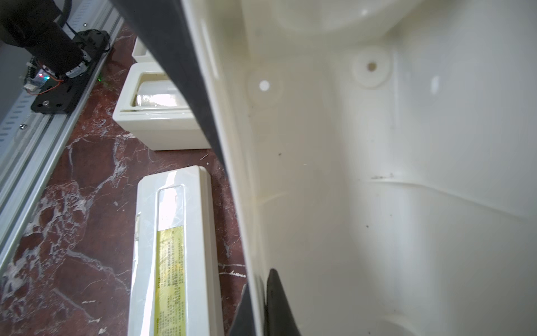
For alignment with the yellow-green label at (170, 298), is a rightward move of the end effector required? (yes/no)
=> No
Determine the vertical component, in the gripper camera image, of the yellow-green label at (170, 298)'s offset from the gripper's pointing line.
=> Just 10.3 cm down.
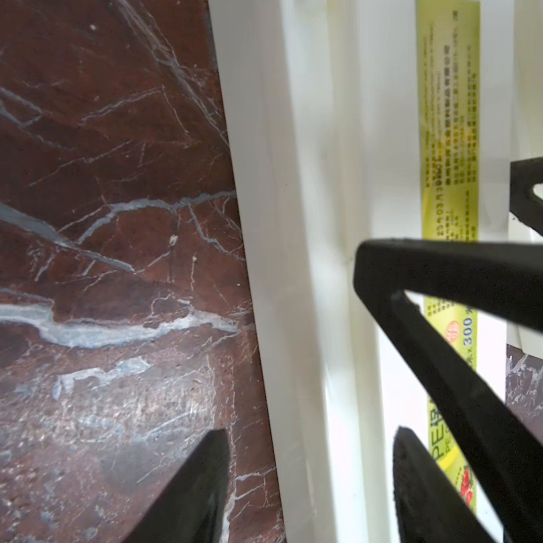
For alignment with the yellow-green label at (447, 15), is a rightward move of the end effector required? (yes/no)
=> Yes
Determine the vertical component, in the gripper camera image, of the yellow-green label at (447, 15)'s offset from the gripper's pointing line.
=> Just 10.4 cm up.
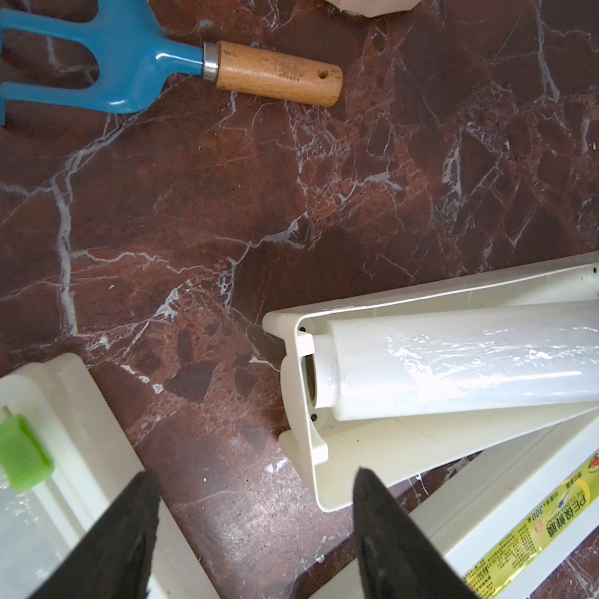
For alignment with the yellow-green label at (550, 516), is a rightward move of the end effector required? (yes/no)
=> Yes
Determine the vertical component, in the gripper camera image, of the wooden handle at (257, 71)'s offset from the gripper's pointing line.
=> Just 11.0 cm up.
